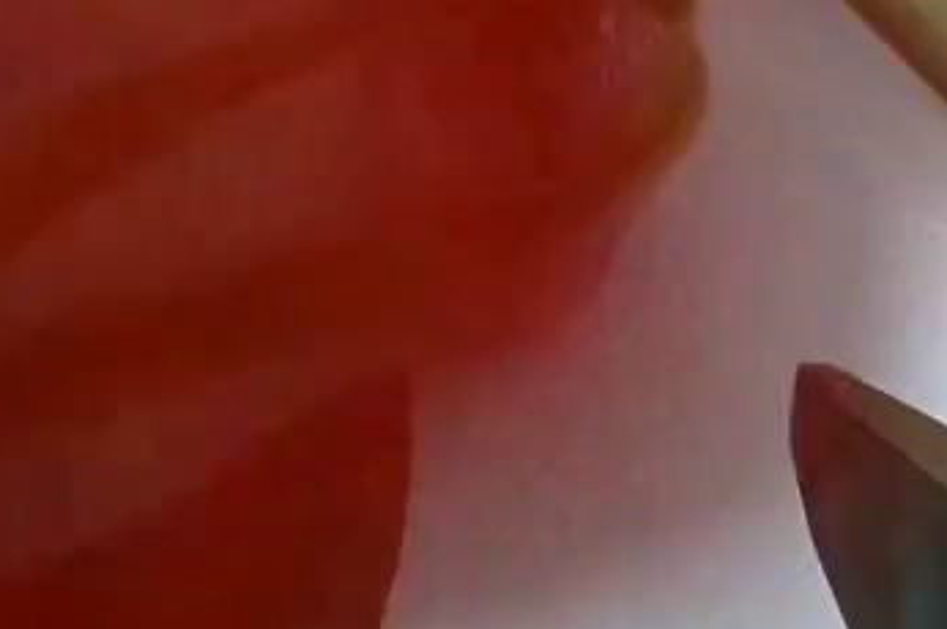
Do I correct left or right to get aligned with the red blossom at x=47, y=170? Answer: Should be left.
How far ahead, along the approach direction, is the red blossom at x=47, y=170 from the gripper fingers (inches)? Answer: 5.1 in more.
